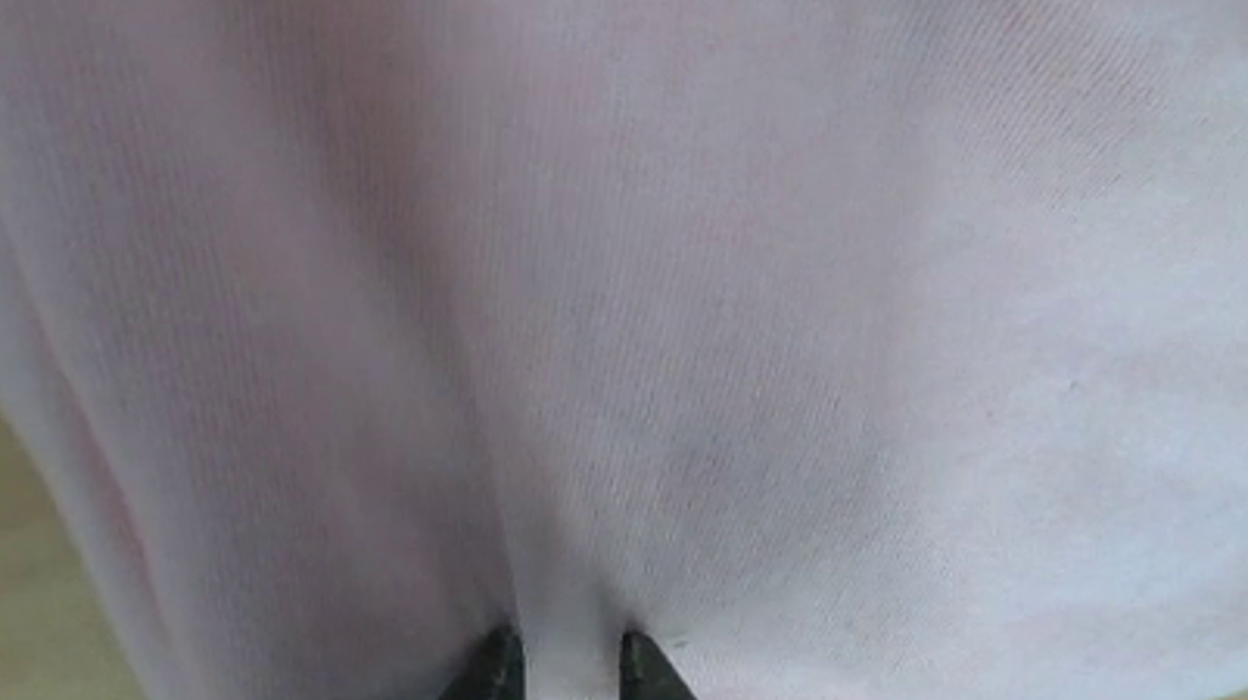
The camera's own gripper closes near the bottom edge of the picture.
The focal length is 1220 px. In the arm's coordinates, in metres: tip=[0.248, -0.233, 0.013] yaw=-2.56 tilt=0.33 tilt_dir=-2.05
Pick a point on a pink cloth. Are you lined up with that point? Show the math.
Pink cloth: pixel (910, 231)
Spot straight below the gripper: (562, 663)
Offset right in the image ≈ 0.037 m
Offset up in the image ≈ 0.053 m
Image right, in the arm's axes = (cos(yaw), sin(yaw)) = (cos(-2.56), sin(-2.56)) = (-0.836, -0.549)
Image up, in the arm's axes = (-sin(yaw), cos(yaw)) = (0.549, -0.836)
Move = offset right × image right + offset up × image up = 0.037 × (-0.836, -0.549) + 0.053 × (0.549, -0.836) = (-0.002, -0.065) m
Target = tip + move = (0.248, -0.233) + (-0.002, -0.065) = (0.246, -0.298) m
Distance to move = √((-0.002)² + (-0.065)²) = 0.065 m
Lined up (within 0.02 m)? 0.065 ≥ 0.02, so no
